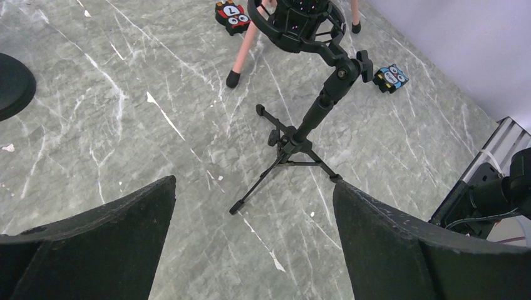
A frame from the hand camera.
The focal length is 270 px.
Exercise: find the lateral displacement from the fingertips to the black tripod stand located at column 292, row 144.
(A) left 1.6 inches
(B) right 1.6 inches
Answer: (B) right 1.6 inches
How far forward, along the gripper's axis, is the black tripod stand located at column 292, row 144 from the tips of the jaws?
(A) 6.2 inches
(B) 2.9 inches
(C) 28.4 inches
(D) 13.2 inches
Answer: (A) 6.2 inches
